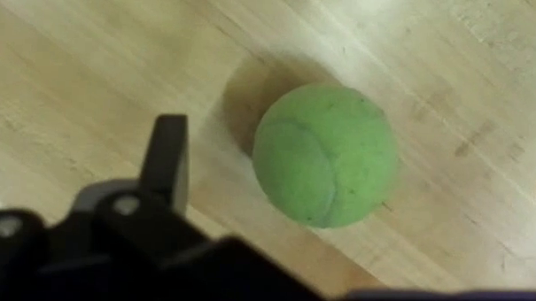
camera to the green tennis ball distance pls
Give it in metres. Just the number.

0.264

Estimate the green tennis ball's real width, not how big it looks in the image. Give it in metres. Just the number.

0.061

